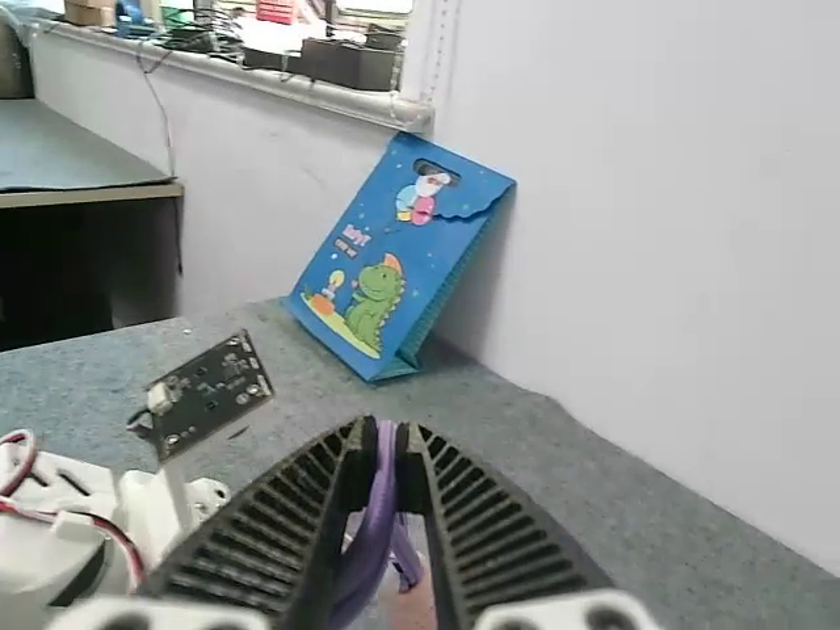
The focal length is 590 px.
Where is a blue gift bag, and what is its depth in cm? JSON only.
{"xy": [372, 292], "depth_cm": 69.4}
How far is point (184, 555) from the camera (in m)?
0.08
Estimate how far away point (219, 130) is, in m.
1.20
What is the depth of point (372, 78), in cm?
87.2
